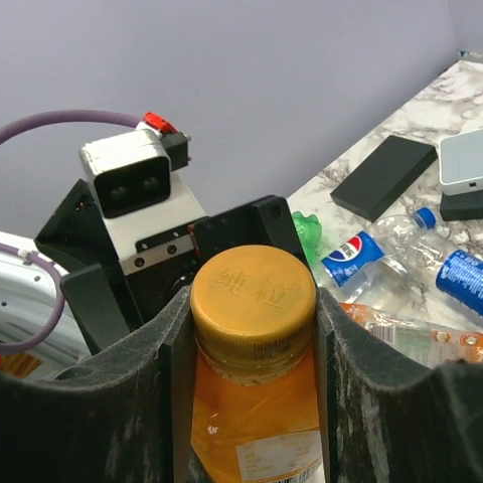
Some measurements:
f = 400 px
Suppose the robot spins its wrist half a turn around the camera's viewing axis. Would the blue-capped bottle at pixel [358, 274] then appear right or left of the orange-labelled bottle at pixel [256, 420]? left
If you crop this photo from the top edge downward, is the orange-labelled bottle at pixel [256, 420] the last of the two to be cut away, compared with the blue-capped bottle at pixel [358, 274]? yes
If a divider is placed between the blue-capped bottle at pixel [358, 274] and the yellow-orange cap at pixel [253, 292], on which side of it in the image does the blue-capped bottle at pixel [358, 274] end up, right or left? right
